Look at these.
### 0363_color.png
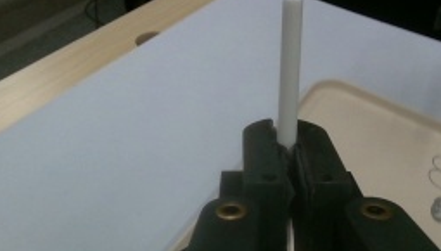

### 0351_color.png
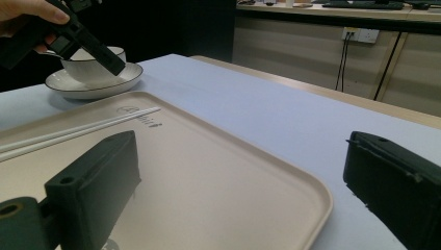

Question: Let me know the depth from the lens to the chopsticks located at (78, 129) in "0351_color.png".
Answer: Depth: 33 centimeters.

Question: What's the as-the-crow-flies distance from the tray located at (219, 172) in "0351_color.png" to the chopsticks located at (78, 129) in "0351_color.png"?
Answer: Roughly 22 centimeters.

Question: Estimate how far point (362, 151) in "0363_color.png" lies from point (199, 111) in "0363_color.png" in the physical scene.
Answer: It comes to 19 centimeters.

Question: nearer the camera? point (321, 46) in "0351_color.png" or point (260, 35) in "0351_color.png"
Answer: Closer: point (321, 46) in "0351_color.png"

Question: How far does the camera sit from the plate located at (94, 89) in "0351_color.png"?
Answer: About 40 centimeters.

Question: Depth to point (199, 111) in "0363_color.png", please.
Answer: The depth is 43 centimeters.

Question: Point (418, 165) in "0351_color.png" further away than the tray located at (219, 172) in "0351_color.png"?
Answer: no

